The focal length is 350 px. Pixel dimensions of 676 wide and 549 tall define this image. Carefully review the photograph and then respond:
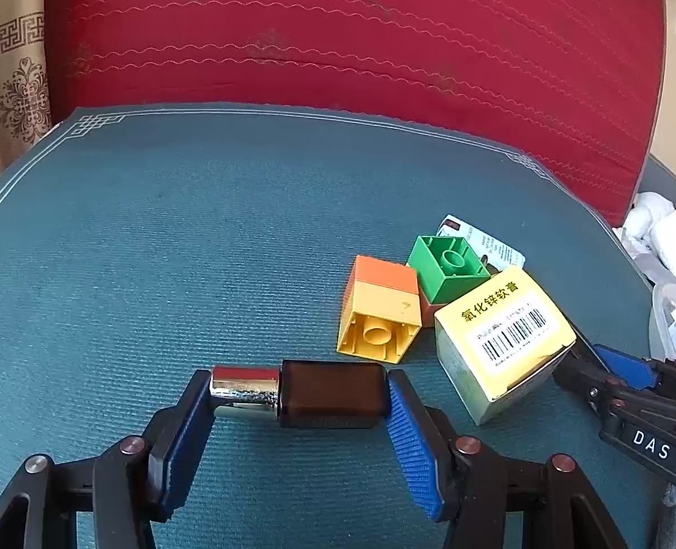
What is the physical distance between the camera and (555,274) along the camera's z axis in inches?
10.35

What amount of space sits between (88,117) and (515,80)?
75.3 cm

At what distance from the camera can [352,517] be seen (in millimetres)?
106

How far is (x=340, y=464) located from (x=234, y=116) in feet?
1.30

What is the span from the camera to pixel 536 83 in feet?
1.88

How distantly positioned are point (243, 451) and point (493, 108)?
711 millimetres

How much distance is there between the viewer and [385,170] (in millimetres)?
330

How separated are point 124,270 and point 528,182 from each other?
49.0cm

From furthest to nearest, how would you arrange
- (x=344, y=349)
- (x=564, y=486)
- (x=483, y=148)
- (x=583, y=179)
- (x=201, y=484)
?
(x=583, y=179), (x=483, y=148), (x=344, y=349), (x=201, y=484), (x=564, y=486)

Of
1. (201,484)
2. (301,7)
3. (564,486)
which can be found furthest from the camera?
(301,7)

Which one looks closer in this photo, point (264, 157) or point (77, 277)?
point (77, 277)

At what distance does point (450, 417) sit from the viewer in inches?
5.74

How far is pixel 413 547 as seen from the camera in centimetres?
10.0

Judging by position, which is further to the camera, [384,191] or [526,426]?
[384,191]

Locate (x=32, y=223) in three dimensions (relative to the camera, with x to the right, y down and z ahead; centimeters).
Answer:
(-22.1, -4.1, 17.9)

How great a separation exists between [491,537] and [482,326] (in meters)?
0.09

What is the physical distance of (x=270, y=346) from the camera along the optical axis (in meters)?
0.16

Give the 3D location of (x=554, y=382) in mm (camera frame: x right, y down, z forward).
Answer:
(134, 62, 174)

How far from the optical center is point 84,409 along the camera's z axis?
0.11 metres

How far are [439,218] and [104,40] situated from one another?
0.54 metres

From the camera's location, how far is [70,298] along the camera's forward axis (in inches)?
5.72

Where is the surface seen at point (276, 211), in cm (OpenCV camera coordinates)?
(-4.3, -4.4, 23.8)
